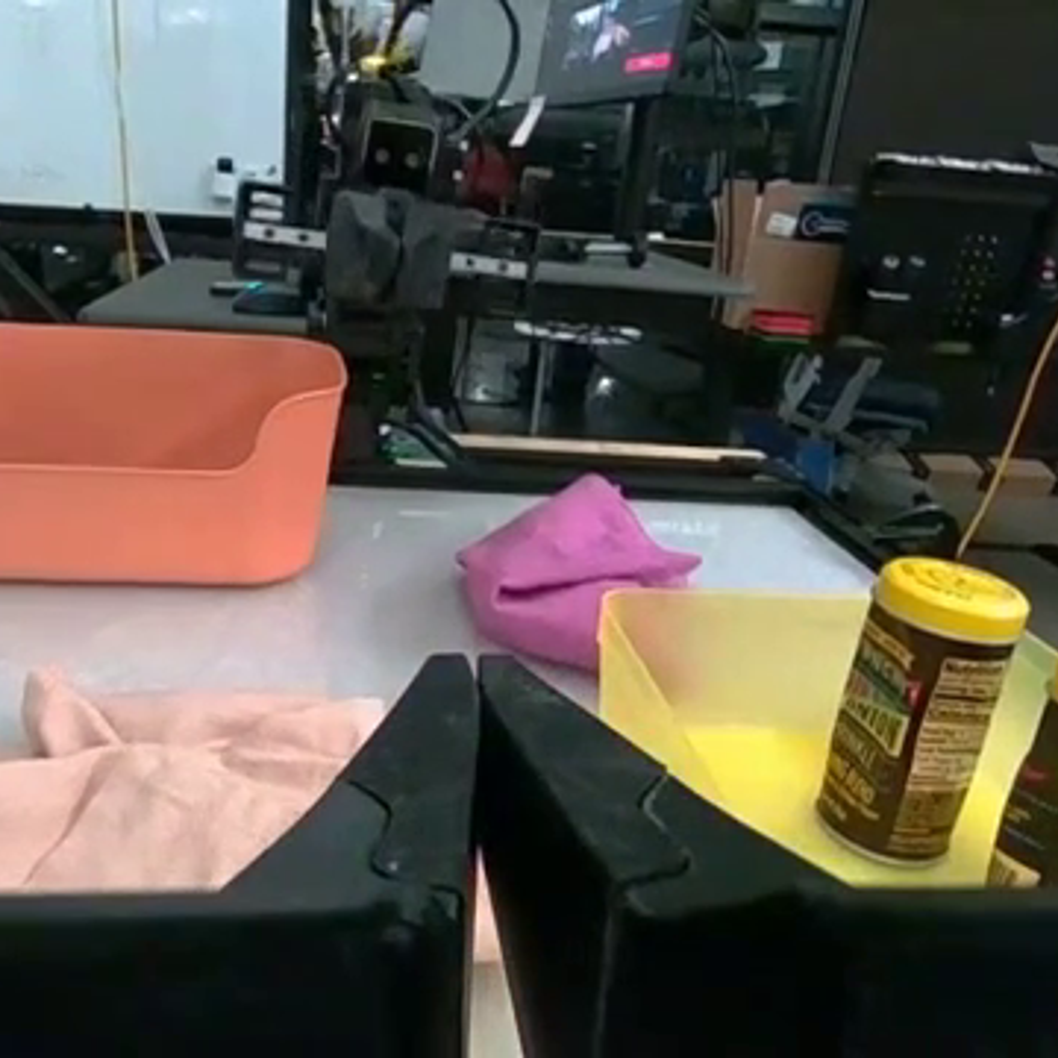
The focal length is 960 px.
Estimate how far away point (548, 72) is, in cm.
140.6
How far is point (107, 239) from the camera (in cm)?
317.6
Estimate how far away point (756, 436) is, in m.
2.734
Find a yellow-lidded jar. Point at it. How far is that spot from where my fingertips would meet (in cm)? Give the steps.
Where the fingertips would meet: pixel (483, 693), depth ≈ 10.9 cm
Yellow-lidded jar: pixel (944, 627), depth ≈ 32.7 cm
Ahead = object depth - fingertip depth = 32.7 - 10.9 = 21.8 cm
Right of the fingertips ≈ 18.0 cm
Down from the fingertips ≈ 1.5 cm
Total distance = √(ahead² + right² + down²) = √(21.8² + 18.0² + 1.5²) = 28.3 cm
